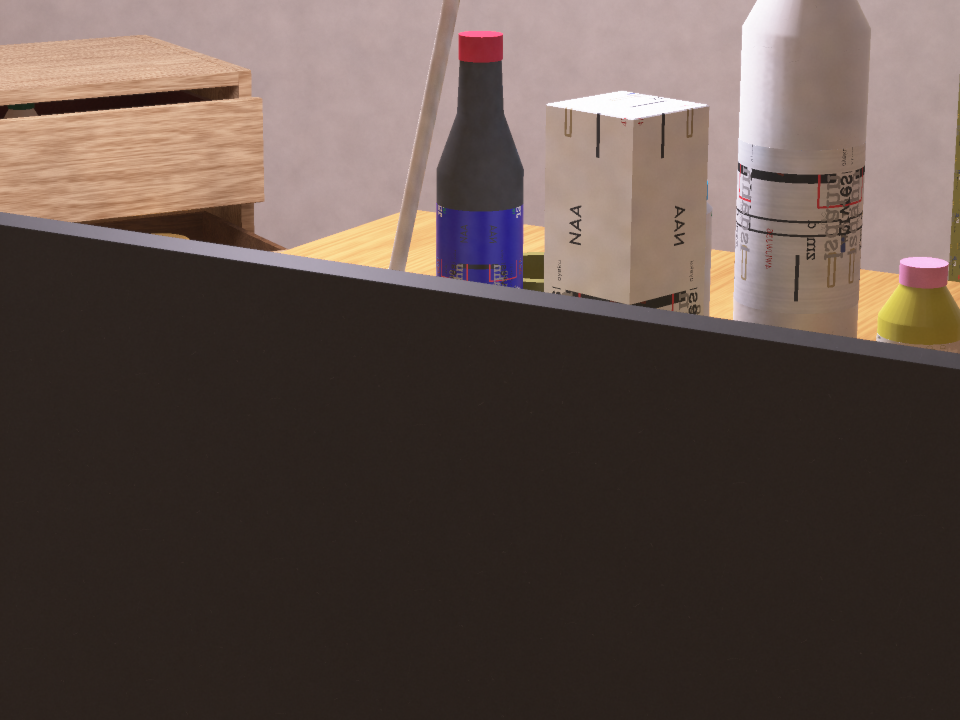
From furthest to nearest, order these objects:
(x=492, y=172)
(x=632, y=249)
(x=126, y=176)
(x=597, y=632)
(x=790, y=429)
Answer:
(x=126, y=176) → (x=492, y=172) → (x=632, y=249) → (x=597, y=632) → (x=790, y=429)

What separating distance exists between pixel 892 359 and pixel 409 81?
10.364 feet

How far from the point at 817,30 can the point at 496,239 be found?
0.845 feet

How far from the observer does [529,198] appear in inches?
158.51

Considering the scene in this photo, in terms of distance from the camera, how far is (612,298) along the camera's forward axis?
5.217 feet

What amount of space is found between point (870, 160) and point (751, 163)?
2160 millimetres

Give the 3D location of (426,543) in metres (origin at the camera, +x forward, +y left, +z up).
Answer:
(1.037, 0.022, -0.075)

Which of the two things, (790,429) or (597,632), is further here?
(597,632)

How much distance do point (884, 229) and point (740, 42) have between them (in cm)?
36.1

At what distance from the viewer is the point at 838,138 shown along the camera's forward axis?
1.73 m

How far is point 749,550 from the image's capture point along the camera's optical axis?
96.0 centimetres

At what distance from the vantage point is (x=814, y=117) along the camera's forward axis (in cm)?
172.2

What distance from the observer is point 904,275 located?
158.5cm

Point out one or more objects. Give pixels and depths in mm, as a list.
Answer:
- bottle (480, 175): 1711 mm

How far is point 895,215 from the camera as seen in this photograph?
12.723 ft

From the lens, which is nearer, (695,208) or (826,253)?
(695,208)

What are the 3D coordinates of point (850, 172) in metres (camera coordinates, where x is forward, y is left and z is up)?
(1.744, -0.254, 0.129)

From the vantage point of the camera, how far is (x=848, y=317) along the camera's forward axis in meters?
1.78
